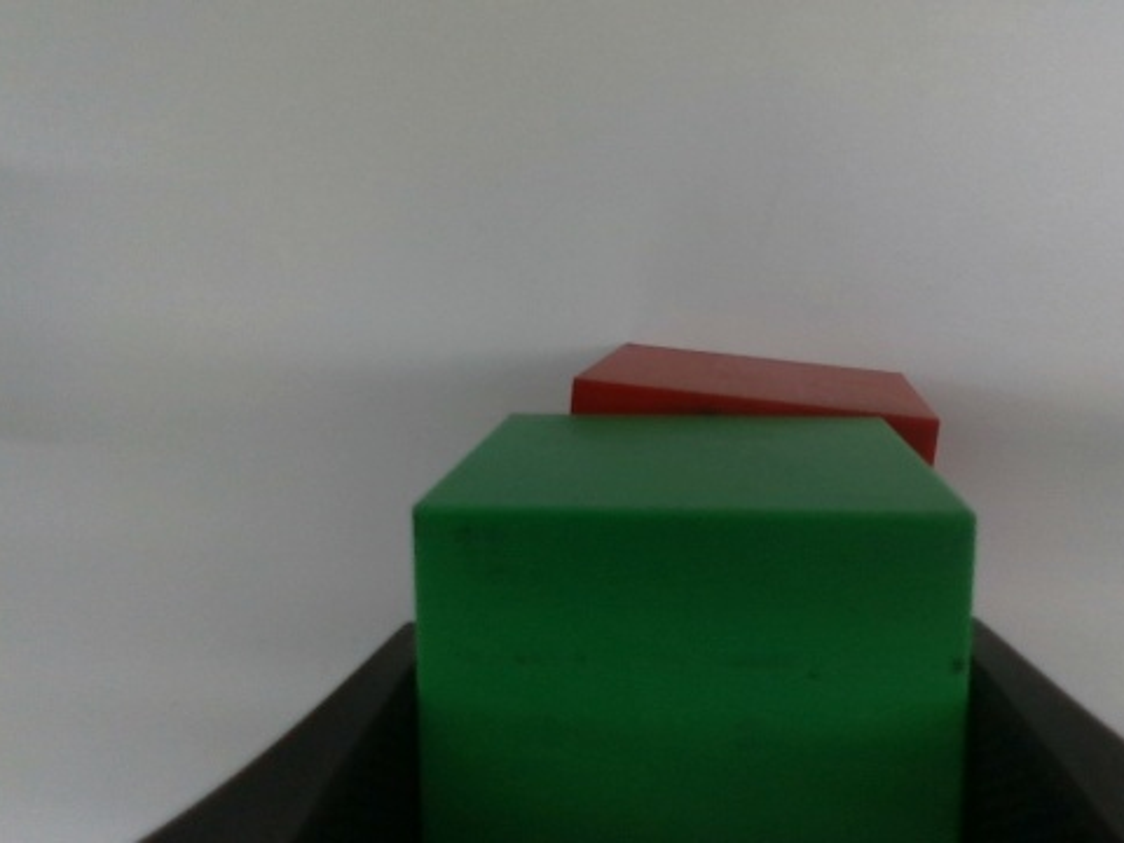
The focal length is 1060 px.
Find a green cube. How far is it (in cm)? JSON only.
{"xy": [691, 574], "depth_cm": 9.8}
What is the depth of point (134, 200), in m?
0.19
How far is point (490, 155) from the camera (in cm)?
18.6
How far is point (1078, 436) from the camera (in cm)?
18.4
